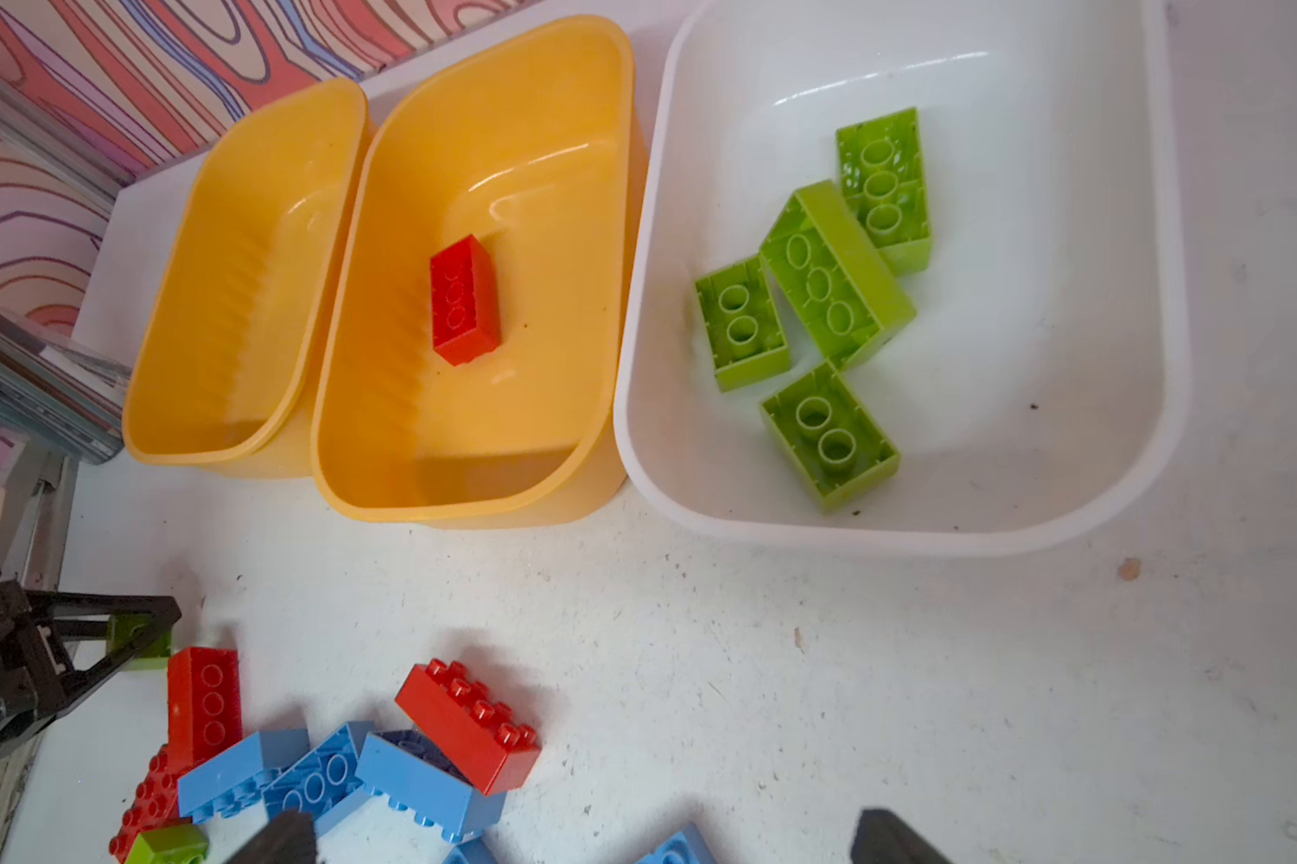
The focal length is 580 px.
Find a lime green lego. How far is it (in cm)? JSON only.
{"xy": [831, 273], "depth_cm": 23.0}
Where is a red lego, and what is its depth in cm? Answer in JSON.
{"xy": [492, 745], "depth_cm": 24.6}
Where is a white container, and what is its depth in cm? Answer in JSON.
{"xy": [1027, 399], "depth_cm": 22.1}
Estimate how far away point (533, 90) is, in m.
0.324
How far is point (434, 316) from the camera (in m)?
0.332
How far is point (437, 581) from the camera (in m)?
0.317
